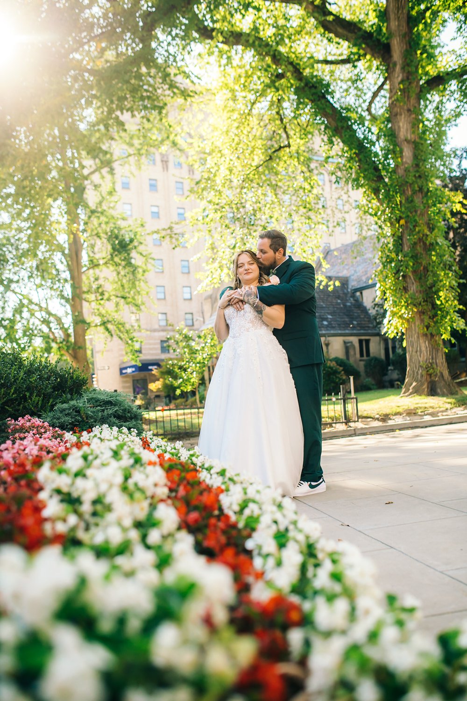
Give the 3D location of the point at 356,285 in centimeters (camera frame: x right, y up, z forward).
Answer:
(994, 528, 4141)

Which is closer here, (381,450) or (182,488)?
(182,488)

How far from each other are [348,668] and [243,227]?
17069 mm

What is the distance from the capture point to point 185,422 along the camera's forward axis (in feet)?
44.9

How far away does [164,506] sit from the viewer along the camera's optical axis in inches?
72.6

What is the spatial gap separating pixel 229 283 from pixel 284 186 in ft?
40.5

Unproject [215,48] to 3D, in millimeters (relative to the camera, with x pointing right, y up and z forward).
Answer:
(-545, 9147, 15469)

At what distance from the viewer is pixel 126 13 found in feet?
38.2

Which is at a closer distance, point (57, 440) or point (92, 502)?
point (92, 502)

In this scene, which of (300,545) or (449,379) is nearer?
(300,545)

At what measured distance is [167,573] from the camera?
1250 mm

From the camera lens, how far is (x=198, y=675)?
3.20 feet

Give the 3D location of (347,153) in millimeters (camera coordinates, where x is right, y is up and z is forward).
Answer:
(3466, 5976, 15500)

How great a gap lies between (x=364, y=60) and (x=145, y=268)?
12709 millimetres

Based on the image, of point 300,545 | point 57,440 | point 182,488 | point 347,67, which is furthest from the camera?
point 347,67

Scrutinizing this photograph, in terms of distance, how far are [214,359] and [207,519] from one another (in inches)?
1180

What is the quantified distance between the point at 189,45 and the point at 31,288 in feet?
39.6

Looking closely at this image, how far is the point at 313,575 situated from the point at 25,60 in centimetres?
1245

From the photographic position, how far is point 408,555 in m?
3.28

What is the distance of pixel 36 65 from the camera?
10977 mm

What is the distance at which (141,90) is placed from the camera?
1186 cm

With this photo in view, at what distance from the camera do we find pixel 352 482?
231 inches

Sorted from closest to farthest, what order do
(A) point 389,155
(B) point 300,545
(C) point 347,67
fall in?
(B) point 300,545
(A) point 389,155
(C) point 347,67
